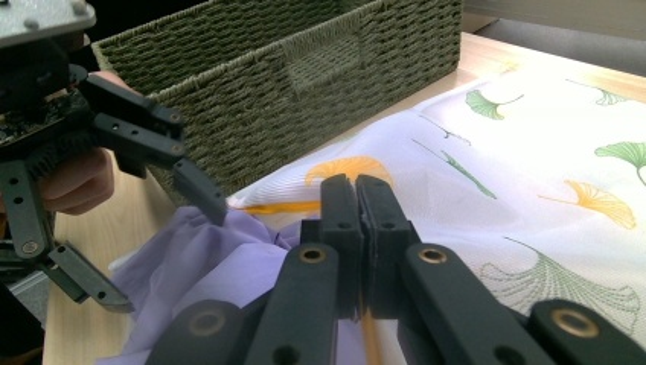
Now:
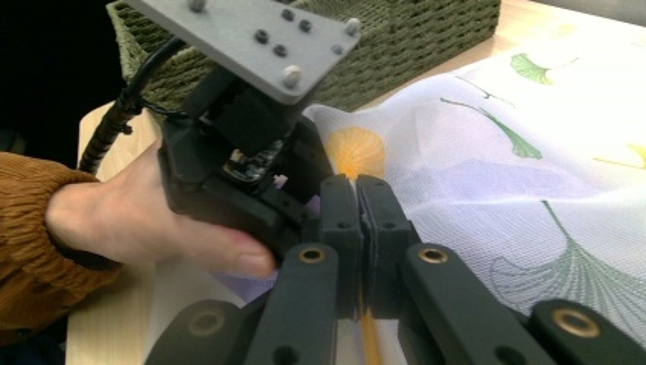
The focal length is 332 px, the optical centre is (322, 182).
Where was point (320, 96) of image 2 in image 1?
[297, 128]
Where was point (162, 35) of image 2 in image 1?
[145, 70]
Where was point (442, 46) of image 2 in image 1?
[410, 79]
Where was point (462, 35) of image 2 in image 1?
[427, 70]
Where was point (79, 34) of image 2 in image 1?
hidden
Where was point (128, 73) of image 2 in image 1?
hidden
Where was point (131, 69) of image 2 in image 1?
hidden
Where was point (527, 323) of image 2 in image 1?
on the gripper
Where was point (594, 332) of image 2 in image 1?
on the gripper
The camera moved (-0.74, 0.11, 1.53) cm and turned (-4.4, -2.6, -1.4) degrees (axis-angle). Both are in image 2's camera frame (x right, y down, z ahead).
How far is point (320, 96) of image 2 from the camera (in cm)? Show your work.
In image 1: (297, 128)
Lens distortion: small
Corrected for the turn = (297, 128) rotated by (4.4, 2.6, 1.4) degrees = (314, 101)
Shift in x = 314 − 320 = -6 px, too small to triangulate
Depth by eye ≈ 31.8 cm
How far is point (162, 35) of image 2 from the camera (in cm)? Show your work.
In image 1: (145, 70)
Lens distortion: small
Corrected for the turn = (145, 70) rotated by (4.4, 2.6, 1.4) degrees = (162, 40)
Shift in y = 40 − 35 = 5 px, too small to triangulate
Depth by eye ≈ 44.2 cm
